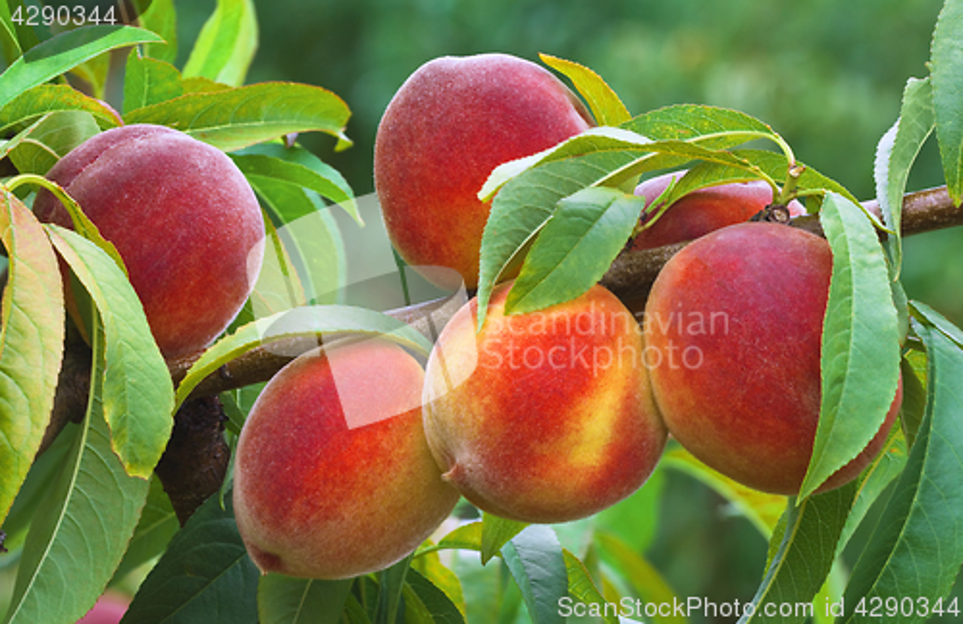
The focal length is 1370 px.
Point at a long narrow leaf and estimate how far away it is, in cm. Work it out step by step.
Pixel: (124, 357)
Opposite edges: (76, 234), (153, 470)
Size in pixels = sqrt((153 - 76)^2 + (470 - 234)^2) = 248 px
True size ≈ 6.6 cm
Distance from the camera = focal length * true size / size in pixels = 1370 * 6.6 / 248 = 36.5 cm
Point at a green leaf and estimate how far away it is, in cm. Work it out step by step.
Pixel: (854, 341)
Opposite edges: (838, 468), (858, 207)
Size in pixels = sqrt((858 - 838)^2 + (468 - 207)^2) = 262 px
True size ≈ 6.3 cm
Distance from the camera = focal length * true size / size in pixels = 1370 * 6.3 / 262 = 32.9 cm
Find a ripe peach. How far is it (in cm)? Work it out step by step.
Pixel: (746, 353)
Opposite edges: (725, 228), (771, 492)
Size in pixels = sqrt((771 - 725)^2 + (492 - 228)^2) = 268 px
True size ≈ 7.1 cm
Distance from the camera = focal length * true size / size in pixels = 1370 * 7.1 / 268 = 36.3 cm
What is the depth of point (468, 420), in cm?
37.2
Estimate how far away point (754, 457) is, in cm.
36.2
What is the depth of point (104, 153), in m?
0.420
